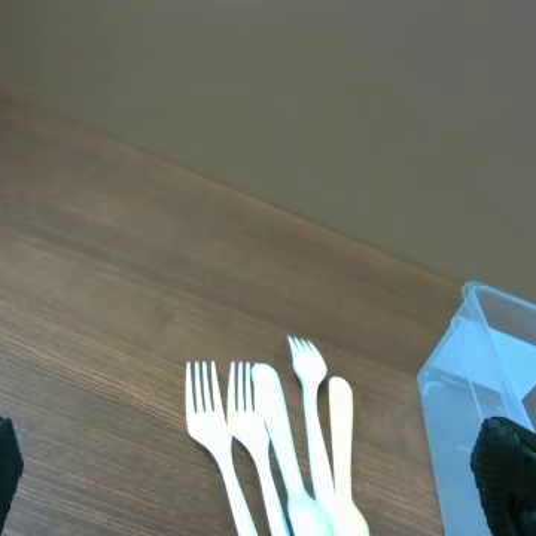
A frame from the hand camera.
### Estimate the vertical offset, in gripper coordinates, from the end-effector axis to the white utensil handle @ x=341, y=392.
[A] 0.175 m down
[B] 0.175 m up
A

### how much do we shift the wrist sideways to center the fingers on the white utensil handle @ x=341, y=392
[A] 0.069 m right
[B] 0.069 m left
A

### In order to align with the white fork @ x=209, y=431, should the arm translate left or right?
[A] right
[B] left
B

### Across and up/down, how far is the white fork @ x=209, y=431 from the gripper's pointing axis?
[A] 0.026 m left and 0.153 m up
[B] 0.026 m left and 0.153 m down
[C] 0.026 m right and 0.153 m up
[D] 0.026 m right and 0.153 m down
B

